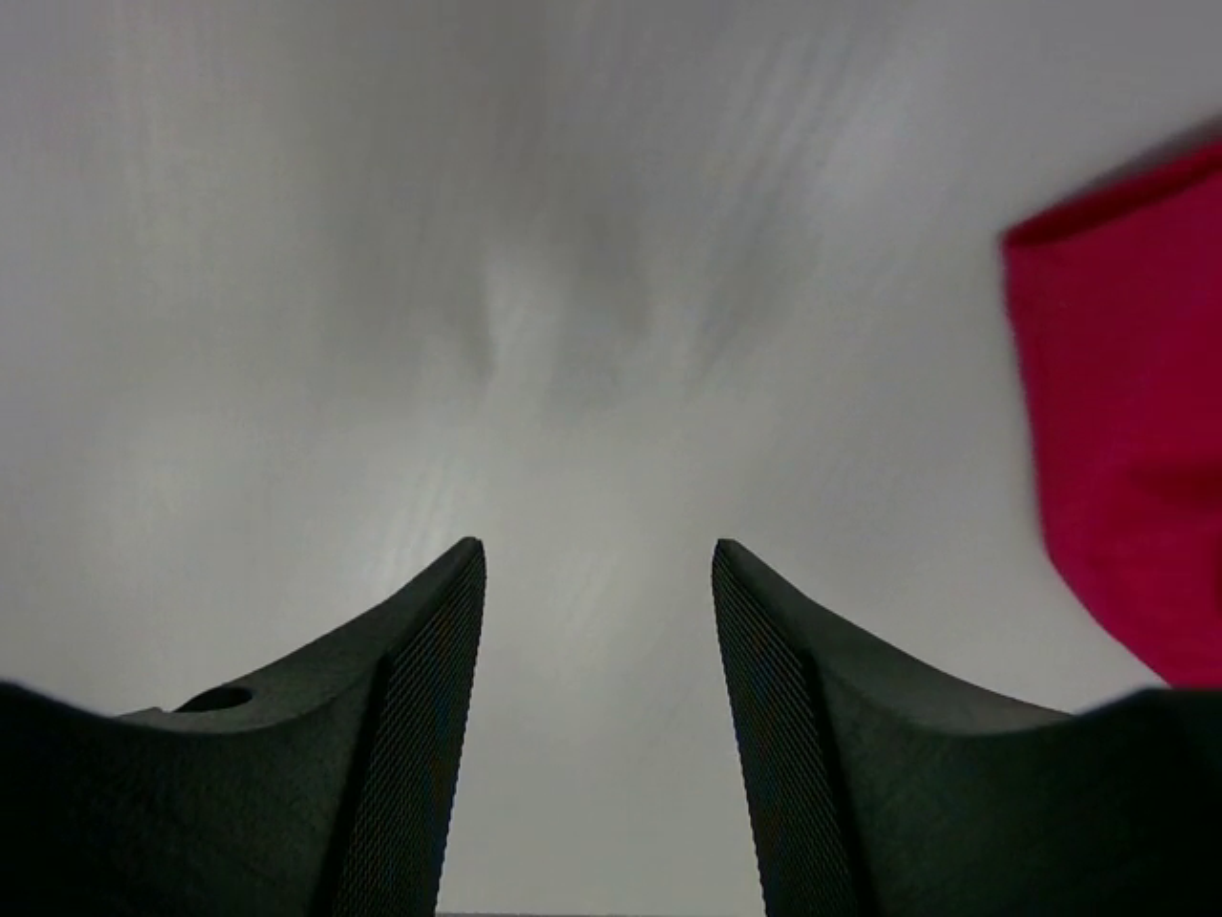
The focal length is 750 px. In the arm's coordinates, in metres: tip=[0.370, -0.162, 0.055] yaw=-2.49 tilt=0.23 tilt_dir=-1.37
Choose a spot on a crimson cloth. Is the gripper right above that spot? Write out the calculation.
Crimson cloth: pixel (1114, 276)
Where the gripper would land: (579, 423)
Error right in the image ≈ 0.121 m
Error up in the image ≈ 0.038 m
Image right, in the arm's axes = (cos(yaw), sin(yaw)) = (cos(-2.49), sin(-2.49)) = (-0.795, -0.606)
Image up, in the arm's axes = (-sin(yaw), cos(yaw)) = (0.606, -0.795)
Move = error right × image right + error up × image up = 0.121 × (-0.795, -0.606) + 0.038 × (0.606, -0.795) = (-0.073, -0.104) m
New position = tip + move = (0.370, -0.162) + (-0.073, -0.104) = (0.297, -0.266) m
Length of the move = √((-0.073)² + (-0.104)²) = 0.127 m
Lined up (within 0.02 m)? 0.127 ≥ 0.02, so no
